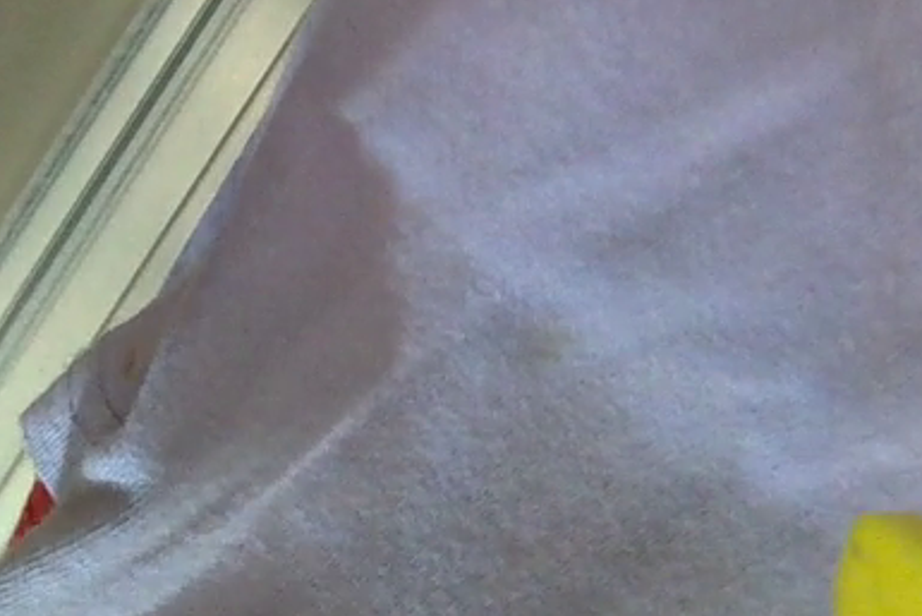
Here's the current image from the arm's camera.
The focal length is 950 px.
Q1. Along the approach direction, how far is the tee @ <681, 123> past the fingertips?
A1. 0.032 meters from the fingertips.

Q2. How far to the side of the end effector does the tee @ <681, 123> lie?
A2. Best guess: 0.034 meters right.

